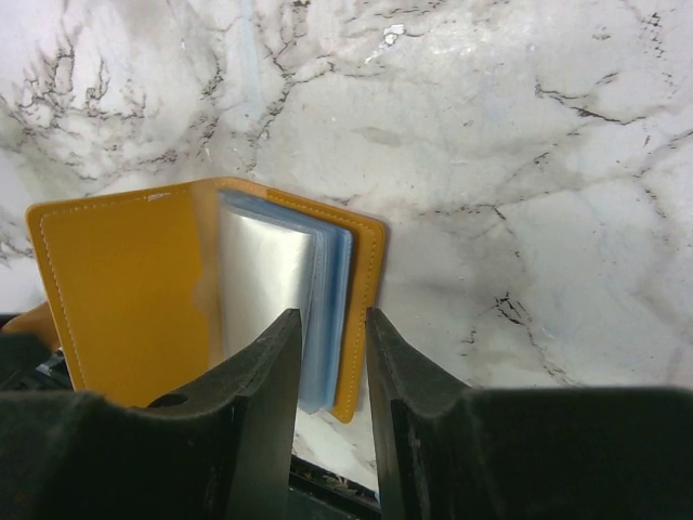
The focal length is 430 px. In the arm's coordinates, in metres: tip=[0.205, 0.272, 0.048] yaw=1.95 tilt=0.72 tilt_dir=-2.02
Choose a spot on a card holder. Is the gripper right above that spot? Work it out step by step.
Card holder: pixel (128, 260)
Where the gripper would land: (374, 286)
Error right in the picture: about -0.086 m
Error up in the picture: about 0.012 m
Picture right, in the arm's axes = (cos(yaw), sin(yaw)) = (cos(1.95), sin(1.95)) = (-0.370, 0.929)
Picture up, in the arm's axes = (-sin(yaw), cos(yaw)) = (-0.929, -0.370)
Move = error right * picture right + error up * picture up = -0.086 * (-0.370, 0.929) + 0.012 * (-0.929, -0.370) = (0.021, -0.084) m
Goal = tip + move = (0.205, 0.272) + (0.021, -0.084) = (0.226, 0.188) m
Distance to move = sqrt(0.021^2 + (-0.084)^2) = 0.087 m
Lined up (within 0.02 m)? 0.087 >= 0.02, so no
